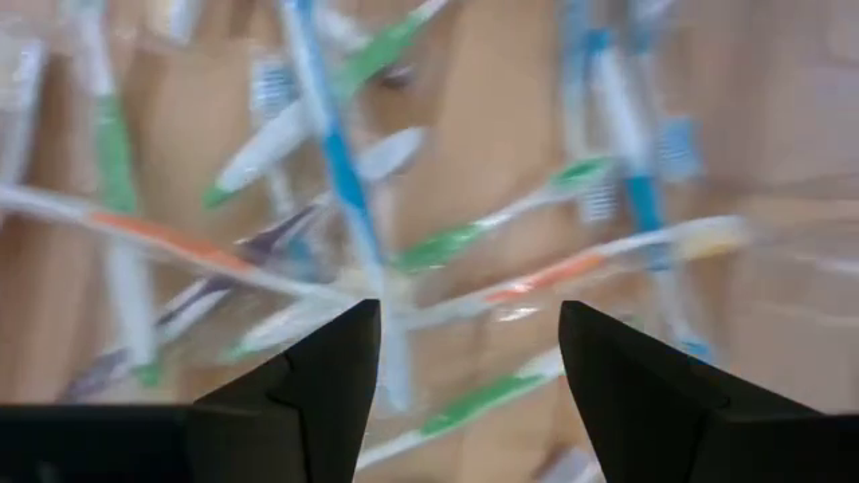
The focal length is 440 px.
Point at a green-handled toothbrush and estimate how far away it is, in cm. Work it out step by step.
Location: (431, 254)
Edge pixels: (398, 269), (611, 162)
Apparent size = √((611 − 398)² + (269 − 162)²) = 238 px
Real size ≈ 11.5 cm
Depth = focal length × real size ÷ apparent size = 440 × 11.5 ÷ 238 = 21.3 cm
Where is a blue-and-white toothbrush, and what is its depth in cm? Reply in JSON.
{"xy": [395, 366], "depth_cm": 19.6}
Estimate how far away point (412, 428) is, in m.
0.203
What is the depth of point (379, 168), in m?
0.185
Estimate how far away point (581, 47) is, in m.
0.208
